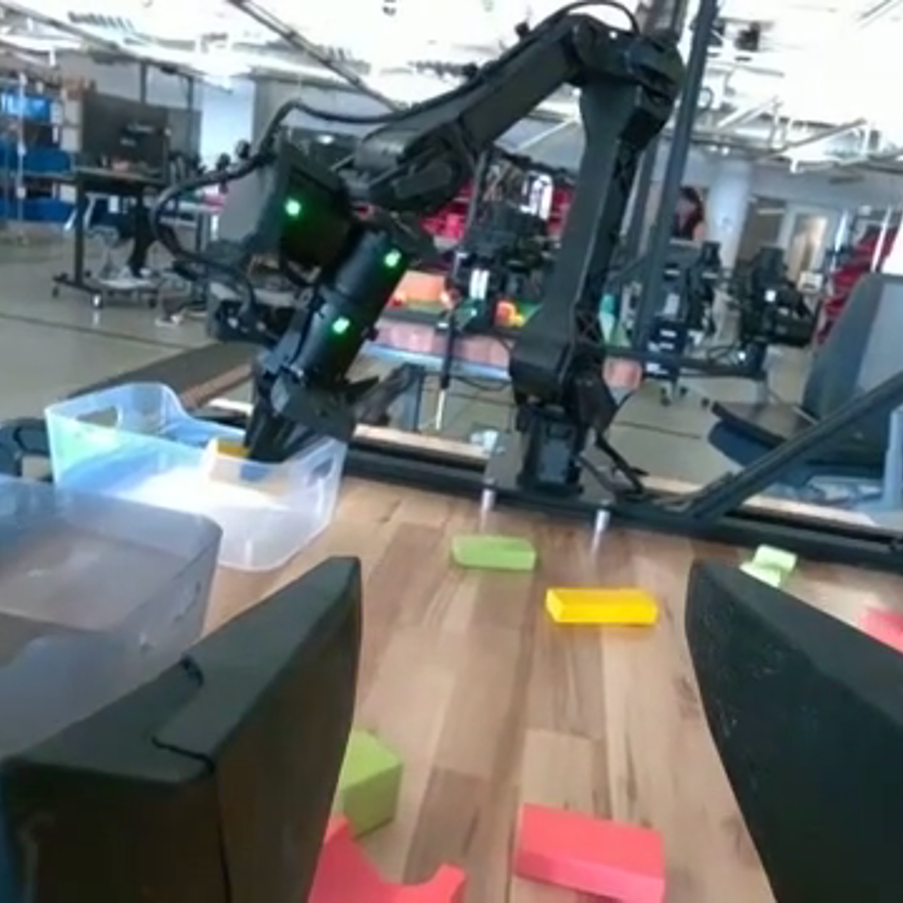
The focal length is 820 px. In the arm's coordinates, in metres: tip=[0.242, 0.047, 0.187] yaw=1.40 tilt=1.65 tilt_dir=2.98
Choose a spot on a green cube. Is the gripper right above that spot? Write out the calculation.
Green cube: at (372, 766)
Going straight down, the gripper lands: below the image
Error right in the image ≈ -0.027 m
Error up in the image ≈ 0.197 m
Image right, in the arm's axes = (cos(yaw), sin(yaw)) = (cos(1.40), sin(1.40)) = (0.170, 0.985)
Image up, in the arm's axes = (-sin(yaw), cos(yaw)) = (-0.985, 0.170)
Move = error right · image right + error up · image up = -0.027 · (0.170, 0.985) + 0.197 · (-0.985, 0.170) = (-0.199, 0.007) m
Target = tip + move = (0.242, 0.047) + (-0.199, 0.007) = (0.043, 0.054) m
Length of the move = √((-0.199)² + 0.007²) = 0.199 m
Lined up (within 0.02 m)? 0.199 ≥ 0.02, so no
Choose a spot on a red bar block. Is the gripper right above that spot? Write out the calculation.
Red bar block: at (585, 854)
Going straight down, the gripper lands: below the image
Error right in the image ≈ 0.065 m
Error up in the image ≈ 0.178 m
Image right, in the arm's axes = (cos(yaw), sin(yaw)) = (cos(1.40), sin(1.40)) = (0.170, 0.985)
Image up, in the arm's axes = (-sin(yaw), cos(yaw)) = (-0.985, 0.170)
Move = error right · image right + error up · image up = 0.065 · (0.170, 0.985) + 0.178 · (-0.985, 0.170) = (-0.164, 0.094) m
Target = tip + move = (0.242, 0.047) + (-0.164, 0.094) = (0.078, 0.141) m
Length of the move = √((-0.164)² + 0.094²) = 0.189 m
Lined up (within 0.02 m)? 0.189 ≥ 0.02, so no
